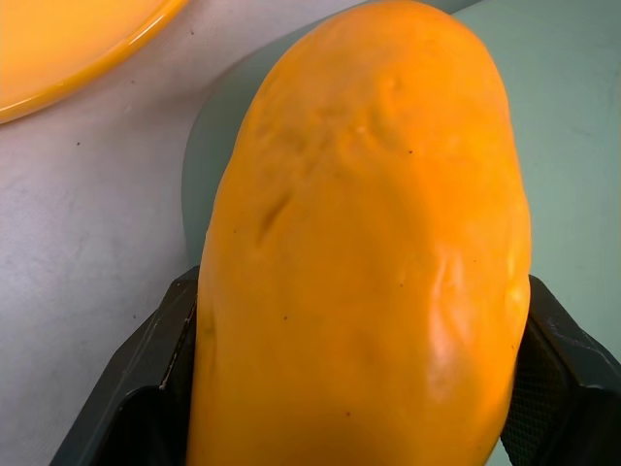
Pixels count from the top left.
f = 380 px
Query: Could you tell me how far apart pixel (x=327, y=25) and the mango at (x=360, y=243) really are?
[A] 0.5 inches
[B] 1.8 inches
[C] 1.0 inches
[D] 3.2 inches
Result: B
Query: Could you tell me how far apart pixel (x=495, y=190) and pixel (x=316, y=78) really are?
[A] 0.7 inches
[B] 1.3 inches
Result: B
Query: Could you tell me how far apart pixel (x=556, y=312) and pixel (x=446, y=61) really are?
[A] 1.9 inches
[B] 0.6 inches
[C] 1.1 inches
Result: A
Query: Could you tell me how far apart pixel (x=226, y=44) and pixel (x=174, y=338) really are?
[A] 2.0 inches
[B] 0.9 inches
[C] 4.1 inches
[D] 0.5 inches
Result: C
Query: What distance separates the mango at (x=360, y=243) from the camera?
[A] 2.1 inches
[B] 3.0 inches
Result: A
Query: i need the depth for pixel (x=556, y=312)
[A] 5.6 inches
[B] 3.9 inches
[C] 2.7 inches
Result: C
